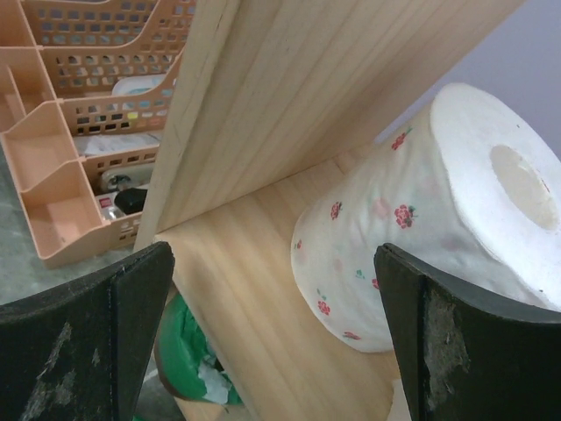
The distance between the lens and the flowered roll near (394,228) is 5.5 inches.
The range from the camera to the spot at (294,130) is 6.4 inches.
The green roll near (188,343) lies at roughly 9.9 inches from the camera.
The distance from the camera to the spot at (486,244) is 4.5 inches.
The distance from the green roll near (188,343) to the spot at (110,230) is 7.5 inches.
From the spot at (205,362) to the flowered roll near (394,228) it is 6.8 inches.
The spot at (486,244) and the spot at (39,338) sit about 4.9 inches from each other.
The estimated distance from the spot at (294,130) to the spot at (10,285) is 15.3 inches.
